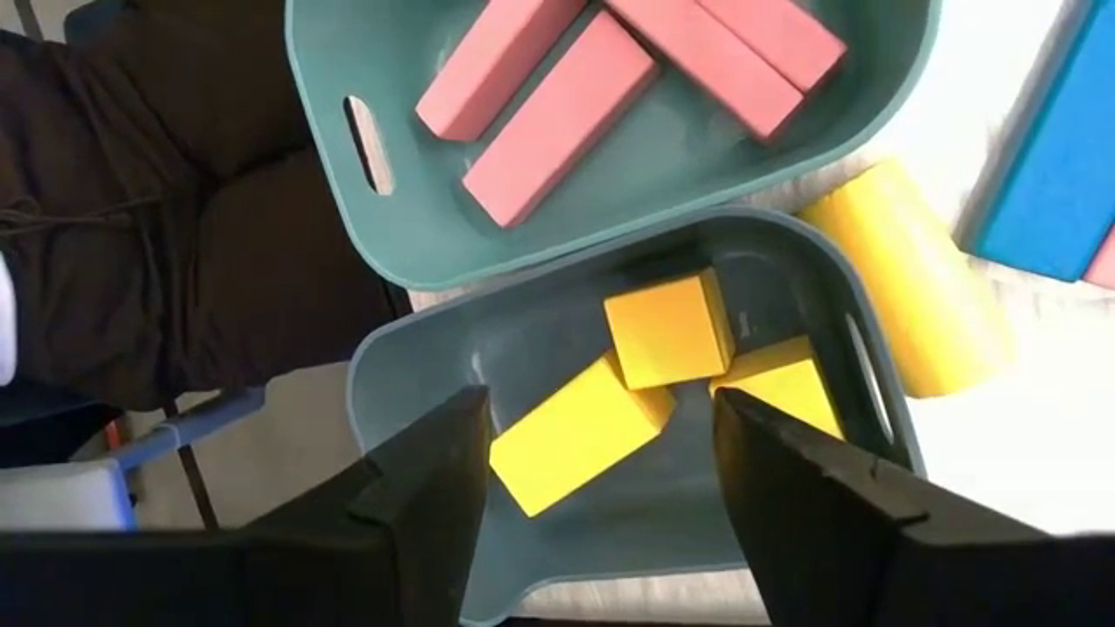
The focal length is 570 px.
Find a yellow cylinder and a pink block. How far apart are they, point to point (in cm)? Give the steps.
Yellow cylinder: pixel (943, 321), depth ≈ 14.2 cm
Pink block: pixel (513, 35), depth ≈ 17.4 cm
Gap across the image ≈ 14.1 cm
Depth gap = 17.4 − 14.2 = 3.2 cm
Total distance = √(gap across the image² + depth gap²) = √(14.1² + 3.2²) = 14.5 cm
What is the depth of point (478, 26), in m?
0.177
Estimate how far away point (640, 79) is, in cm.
17.0
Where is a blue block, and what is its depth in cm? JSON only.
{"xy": [1039, 234], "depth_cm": 14.2}
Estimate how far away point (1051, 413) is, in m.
0.161
